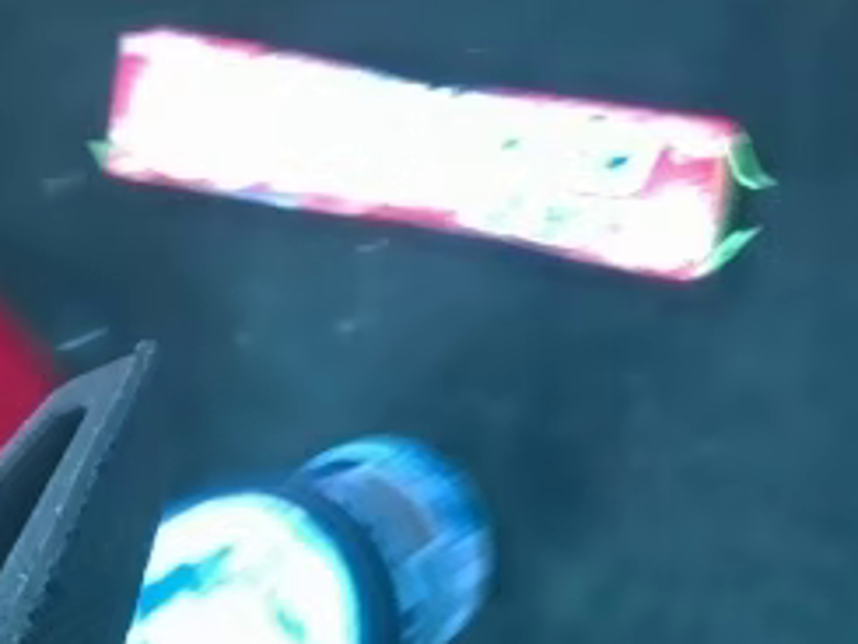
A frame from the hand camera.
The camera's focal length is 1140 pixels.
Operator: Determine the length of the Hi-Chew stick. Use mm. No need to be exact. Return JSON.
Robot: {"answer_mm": 129}
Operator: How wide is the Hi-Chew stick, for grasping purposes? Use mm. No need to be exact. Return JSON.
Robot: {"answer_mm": 27}
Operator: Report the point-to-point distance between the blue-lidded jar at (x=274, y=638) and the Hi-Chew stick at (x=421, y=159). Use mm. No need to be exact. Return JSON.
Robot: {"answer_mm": 101}
